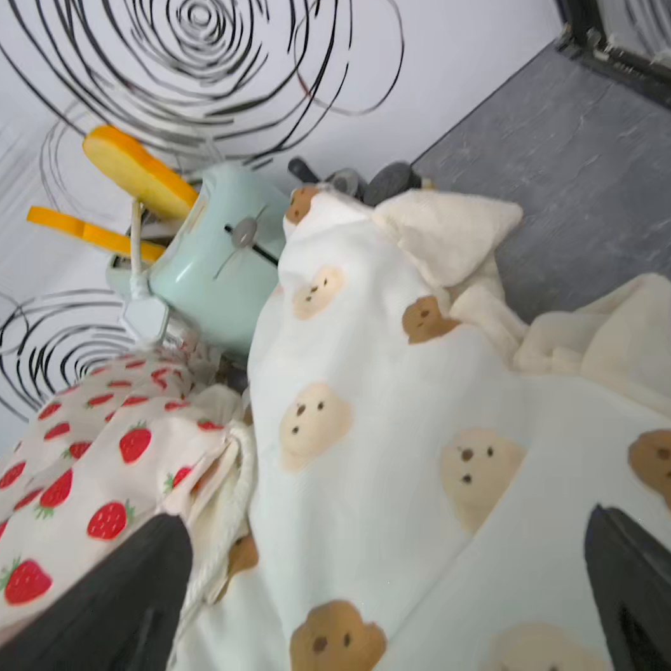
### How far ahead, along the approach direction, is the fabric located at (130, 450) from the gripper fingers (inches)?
Along where the gripper points, the separation between its tips and the fabric located at (130, 450) is 3.9 inches.

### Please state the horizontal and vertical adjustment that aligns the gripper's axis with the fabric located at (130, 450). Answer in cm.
In gripper coordinates, pointing the fingers straight at the fabric located at (130, 450) calls for a shift of 13.5 centimetres to the left and 8.1 centimetres down.

